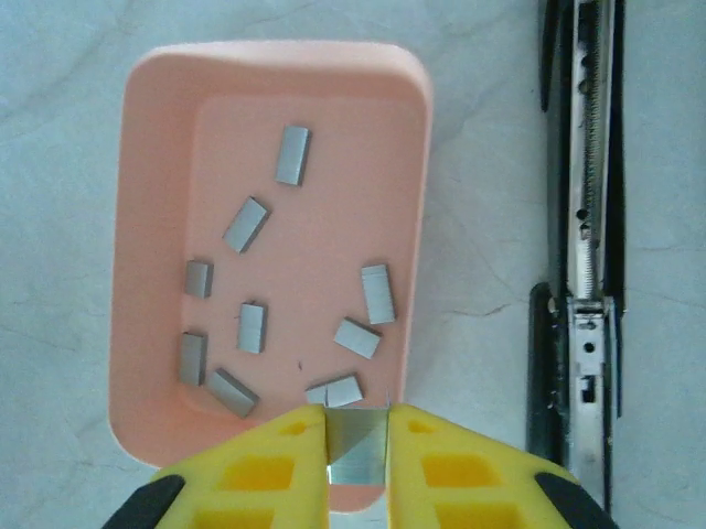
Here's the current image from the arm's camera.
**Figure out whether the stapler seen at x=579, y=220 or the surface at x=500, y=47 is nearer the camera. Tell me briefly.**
It looks like the stapler seen at x=579, y=220 is nearer.

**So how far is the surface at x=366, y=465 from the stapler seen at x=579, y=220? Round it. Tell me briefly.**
I get 12 centimeters.

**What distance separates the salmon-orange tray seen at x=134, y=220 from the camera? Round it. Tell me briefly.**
19 centimeters, roughly.

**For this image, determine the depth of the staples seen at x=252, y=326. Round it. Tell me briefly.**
Around 22 centimeters.

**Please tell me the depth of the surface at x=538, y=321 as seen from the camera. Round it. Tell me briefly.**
Looks like 18 centimeters.

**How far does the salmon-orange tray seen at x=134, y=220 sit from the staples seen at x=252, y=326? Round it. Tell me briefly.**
I get 7 centimeters.

